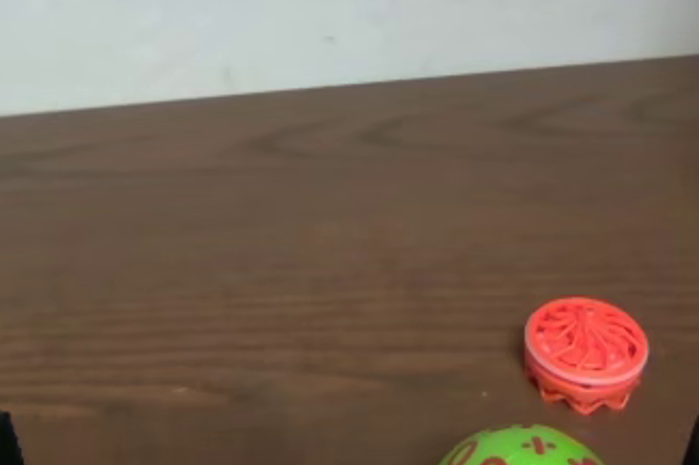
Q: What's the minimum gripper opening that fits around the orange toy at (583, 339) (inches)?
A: about 2.0 in
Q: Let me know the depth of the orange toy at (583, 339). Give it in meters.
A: about 0.306 m
